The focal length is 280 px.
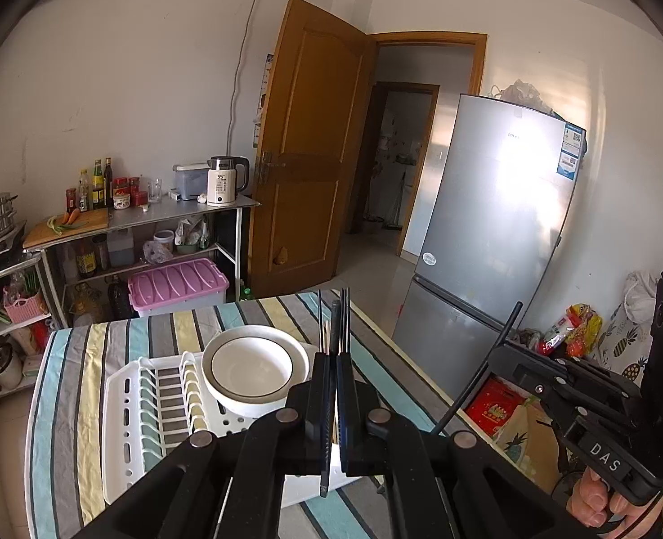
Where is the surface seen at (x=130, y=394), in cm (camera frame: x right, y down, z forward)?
(-32.4, 19.2, 32.1)

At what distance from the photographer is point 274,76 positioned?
3.857ft

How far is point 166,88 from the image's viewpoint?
3.571 feet

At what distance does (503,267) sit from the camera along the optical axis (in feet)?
2.745

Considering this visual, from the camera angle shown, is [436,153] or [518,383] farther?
[436,153]

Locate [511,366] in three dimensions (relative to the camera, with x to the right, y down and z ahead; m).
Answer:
(0.104, 0.055, 0.128)

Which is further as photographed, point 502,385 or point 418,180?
point 418,180

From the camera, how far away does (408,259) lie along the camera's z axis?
3.092 metres

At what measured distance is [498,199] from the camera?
2.642 feet

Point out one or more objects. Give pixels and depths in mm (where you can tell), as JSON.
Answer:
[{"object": "white drying rack", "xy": [127, 428], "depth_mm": 266}, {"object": "bowl", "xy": [248, 370], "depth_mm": 385}, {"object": "table", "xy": [91, 379]}, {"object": "black chopstick", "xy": [343, 321]}]

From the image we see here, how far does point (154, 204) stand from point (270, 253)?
0.783 meters

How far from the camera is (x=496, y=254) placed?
849mm

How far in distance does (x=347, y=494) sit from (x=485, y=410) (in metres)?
1.141

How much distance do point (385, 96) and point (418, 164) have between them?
106.5 cm

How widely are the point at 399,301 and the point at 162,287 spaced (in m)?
1.735

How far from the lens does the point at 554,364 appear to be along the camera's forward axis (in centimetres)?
12.5

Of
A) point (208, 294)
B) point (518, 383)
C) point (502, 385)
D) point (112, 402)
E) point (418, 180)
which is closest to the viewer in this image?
point (518, 383)

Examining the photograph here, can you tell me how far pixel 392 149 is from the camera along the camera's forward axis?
3560mm
